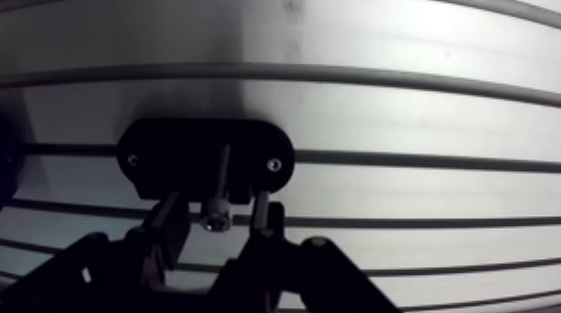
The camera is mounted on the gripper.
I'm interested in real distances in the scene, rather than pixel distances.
The Euclidean distance from pixel <486, 183> to pixel <430, 206> measures 4 cm.
Comparing pixel <85, 178> with pixel <432, 299>, the nearer to the camera is pixel <85, 178>.
Measured from the camera, the closer of pixel <383, 272> and pixel <394, 72> is pixel <394, 72>.
Of pixel <46, 54> and pixel <486, 183>, the shallower in depth is pixel <46, 54>.
The direct distance between pixel <85, 178> and pixel <394, 72> works out to 20 cm.
From where the picture was taken, pixel <430, 206> is about 23 cm away.
